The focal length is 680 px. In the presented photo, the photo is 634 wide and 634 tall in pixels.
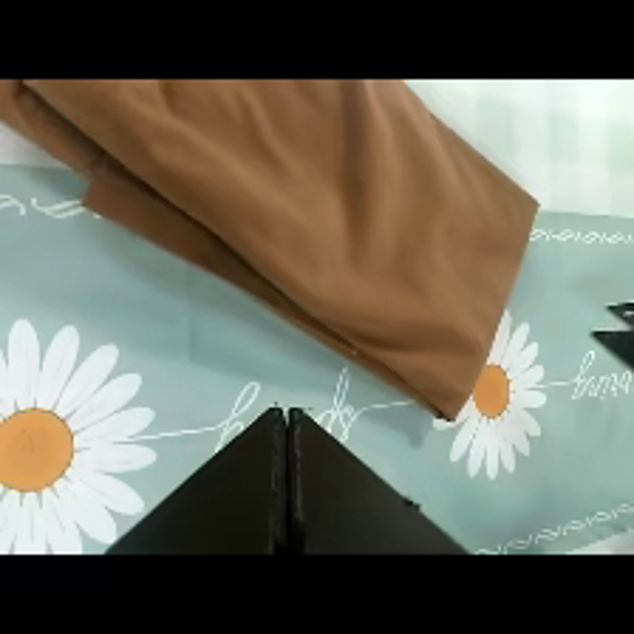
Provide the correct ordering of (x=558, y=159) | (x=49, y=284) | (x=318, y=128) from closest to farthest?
(x=49, y=284), (x=318, y=128), (x=558, y=159)

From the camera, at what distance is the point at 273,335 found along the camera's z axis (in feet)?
1.248

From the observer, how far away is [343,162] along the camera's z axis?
410 mm

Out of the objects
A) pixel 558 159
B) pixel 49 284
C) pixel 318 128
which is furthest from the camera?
pixel 558 159

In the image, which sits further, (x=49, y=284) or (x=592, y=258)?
(x=592, y=258)

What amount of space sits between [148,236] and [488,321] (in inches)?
9.62

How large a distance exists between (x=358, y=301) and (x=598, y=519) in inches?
11.76

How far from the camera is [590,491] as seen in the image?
0.534m

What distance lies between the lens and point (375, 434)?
0.418 meters

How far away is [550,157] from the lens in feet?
1.701

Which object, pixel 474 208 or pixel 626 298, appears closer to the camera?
pixel 474 208

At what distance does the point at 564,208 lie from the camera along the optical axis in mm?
527

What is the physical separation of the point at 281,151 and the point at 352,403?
0.153 m

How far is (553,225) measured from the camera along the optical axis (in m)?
0.519

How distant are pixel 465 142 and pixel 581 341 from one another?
0.615ft

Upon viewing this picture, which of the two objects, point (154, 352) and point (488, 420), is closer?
point (154, 352)

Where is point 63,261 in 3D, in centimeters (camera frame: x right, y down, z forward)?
(-10.9, -3.1, 32.0)

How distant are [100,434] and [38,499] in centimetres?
4.0

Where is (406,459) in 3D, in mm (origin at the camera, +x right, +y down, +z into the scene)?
(70, 84, 431)

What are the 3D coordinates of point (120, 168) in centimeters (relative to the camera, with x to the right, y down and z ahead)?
(-8.7, -7.9, 33.6)

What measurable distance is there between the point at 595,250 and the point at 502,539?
9.54 inches

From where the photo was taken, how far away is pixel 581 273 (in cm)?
53.6

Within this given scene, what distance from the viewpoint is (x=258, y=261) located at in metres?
0.370
